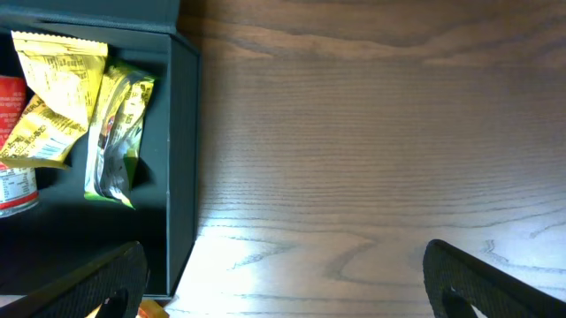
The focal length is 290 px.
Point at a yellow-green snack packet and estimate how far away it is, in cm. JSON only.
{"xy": [117, 124], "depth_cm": 22.1}
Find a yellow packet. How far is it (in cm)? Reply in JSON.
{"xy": [62, 61], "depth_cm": 19.7}
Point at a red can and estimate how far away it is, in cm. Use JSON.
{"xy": [19, 185], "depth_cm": 21.3}
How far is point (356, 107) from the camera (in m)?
0.267
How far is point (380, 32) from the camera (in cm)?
25.4
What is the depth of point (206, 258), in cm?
28.6
